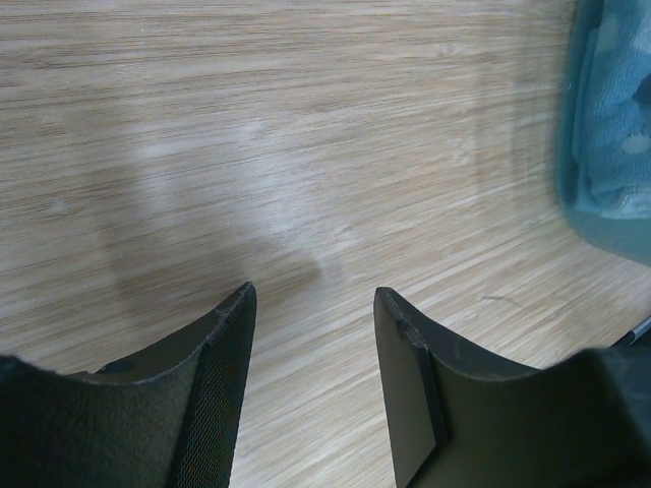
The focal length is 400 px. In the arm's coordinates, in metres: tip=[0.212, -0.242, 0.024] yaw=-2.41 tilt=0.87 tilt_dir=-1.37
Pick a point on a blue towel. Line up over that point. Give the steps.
Blue towel: at (611, 149)
Where the gripper would land: (297, 285)
Gap right in the image ≈ 0.184 m
Gap up in the image ≈ 0.061 m
Image right, in the arm's axes = (cos(yaw), sin(yaw)) = (cos(-2.41), sin(-2.41)) = (-0.744, -0.668)
Image up, in the arm's axes = (-sin(yaw), cos(yaw)) = (0.668, -0.744)
Move = gap right × image right + gap up × image up = 0.184 × (-0.744, -0.668) + 0.061 × (0.668, -0.744) = (-0.096, -0.168) m
Goal = tip + move = (0.212, -0.242) + (-0.096, -0.168) = (0.116, -0.410) m
Length of the move = √((-0.096)² + (-0.168)²) = 0.193 m
Lined up before the move (within 0.02 m)? 0.193 ≥ 0.02, so no
